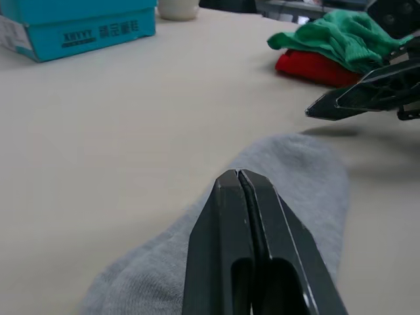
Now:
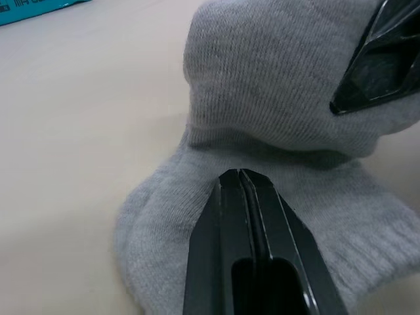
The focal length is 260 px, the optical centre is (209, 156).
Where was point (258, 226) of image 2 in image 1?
on the gripper
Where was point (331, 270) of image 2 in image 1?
on the gripper
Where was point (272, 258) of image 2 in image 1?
on the gripper
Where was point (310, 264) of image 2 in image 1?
on the gripper
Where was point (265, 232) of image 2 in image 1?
on the gripper
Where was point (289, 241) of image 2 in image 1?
on the gripper
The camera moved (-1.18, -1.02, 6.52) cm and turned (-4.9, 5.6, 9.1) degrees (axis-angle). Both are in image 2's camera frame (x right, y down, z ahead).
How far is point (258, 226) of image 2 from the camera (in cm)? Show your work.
In image 1: it moves with the camera, so can't triangulate
Estimated depth ≈ 6.4 cm
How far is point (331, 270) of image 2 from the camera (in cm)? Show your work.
In image 1: it moves with the camera, so can't triangulate
Estimated depth ≈ 6.8 cm
